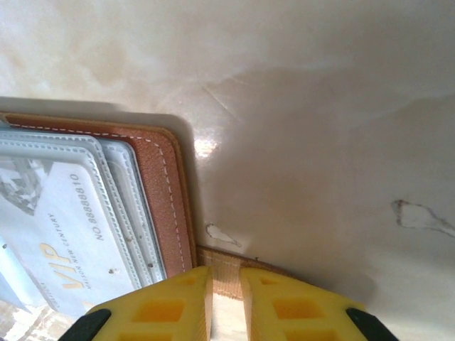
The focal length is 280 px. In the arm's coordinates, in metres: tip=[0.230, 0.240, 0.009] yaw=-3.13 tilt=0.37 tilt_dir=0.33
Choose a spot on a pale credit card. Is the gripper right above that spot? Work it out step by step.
Pale credit card: pixel (55, 226)
Going straight down, the gripper lands at: (229, 279)
Offset right in the image ≈ -0.055 m
Offset up in the image ≈ 0.018 m
Image right, in the arm's axes = (cos(yaw), sin(yaw)) = (cos(-3.13), sin(-3.13)) = (-1.000, -0.012)
Image up, in the arm's axes = (-sin(yaw), cos(yaw)) = (0.012, -1.000)
Move = offset right × image right + offset up × image up = -0.055 × (-1.000, -0.012) + 0.018 × (0.012, -1.000) = (0.055, -0.017) m
Target = tip + move = (0.230, 0.240) + (0.055, -0.017) = (0.285, 0.223) m
Length of the move = √(0.055² + (-0.017)²) = 0.058 m
Lined up (within 0.02 m)? 0.058 ≥ 0.02, so no
